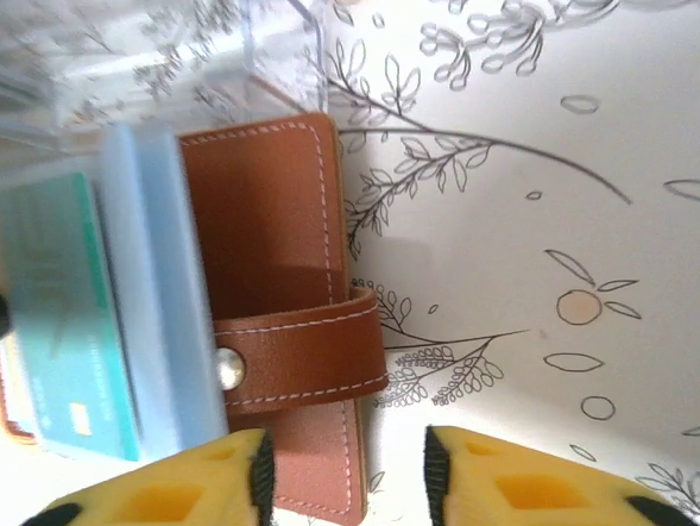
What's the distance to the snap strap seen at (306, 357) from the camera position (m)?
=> Around 0.101m.
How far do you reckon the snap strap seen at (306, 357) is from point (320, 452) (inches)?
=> Roughly 1.3in.
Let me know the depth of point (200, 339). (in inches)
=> 3.9in from the camera.
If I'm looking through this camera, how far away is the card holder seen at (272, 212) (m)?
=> I'd say 0.109m.
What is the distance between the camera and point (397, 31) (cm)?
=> Approximately 10.5cm.
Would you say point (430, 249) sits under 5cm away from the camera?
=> No
